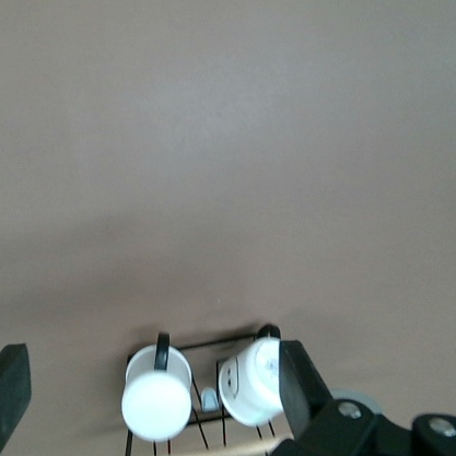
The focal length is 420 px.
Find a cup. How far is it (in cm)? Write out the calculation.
Location: (156, 404)
Opposite edges: (125, 387), (189, 387)
Size in pixels = 189 - 125 = 64 px
Physical size ≈ 8.0 cm
Distance = focal length * physical size / size in pixels = 420 * 8.0 / 64 = 52.5 cm
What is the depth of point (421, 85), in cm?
62.1
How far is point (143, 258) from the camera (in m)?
0.629
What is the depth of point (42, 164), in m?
0.609
